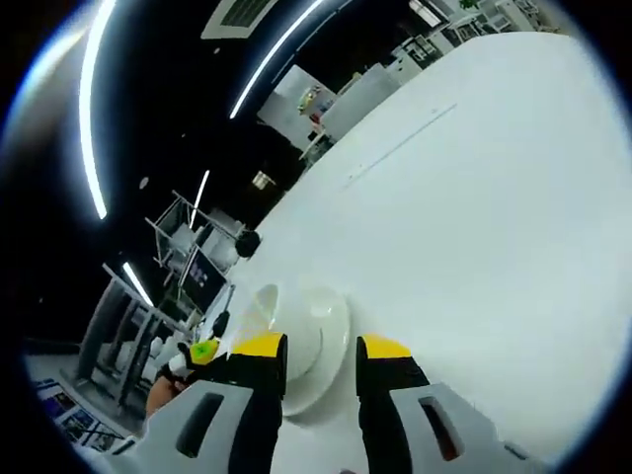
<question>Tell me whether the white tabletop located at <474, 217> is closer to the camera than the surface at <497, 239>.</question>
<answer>no</answer>
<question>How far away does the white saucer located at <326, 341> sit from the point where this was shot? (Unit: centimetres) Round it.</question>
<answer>approximately 18 centimetres</answer>
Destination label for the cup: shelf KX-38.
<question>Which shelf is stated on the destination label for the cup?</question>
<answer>Shelf KX-38</answer>
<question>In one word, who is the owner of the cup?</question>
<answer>Unknown</answer>
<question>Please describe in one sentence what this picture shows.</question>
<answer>A gripper with yellow-tipped fingers is positioned near a white cup and saucer on a large white table in a room with a dark ceiling and linear lights.</answer>
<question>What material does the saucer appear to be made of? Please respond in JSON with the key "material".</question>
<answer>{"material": "ceramic"}</answer>
